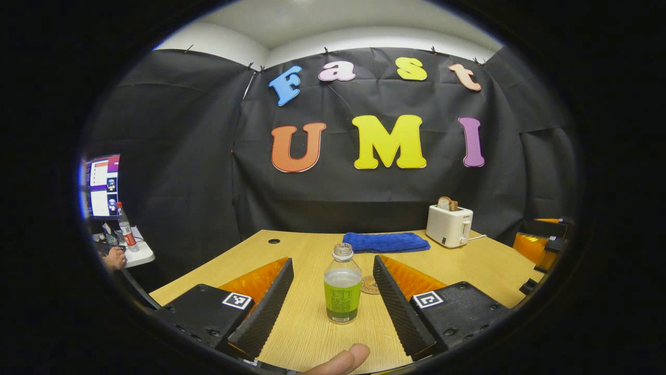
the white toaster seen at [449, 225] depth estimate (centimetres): 46
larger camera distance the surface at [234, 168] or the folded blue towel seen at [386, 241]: surface at [234, 168]
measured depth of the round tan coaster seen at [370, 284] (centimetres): 32
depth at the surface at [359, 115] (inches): 27
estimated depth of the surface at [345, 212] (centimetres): 71
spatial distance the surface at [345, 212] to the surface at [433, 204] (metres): 0.41
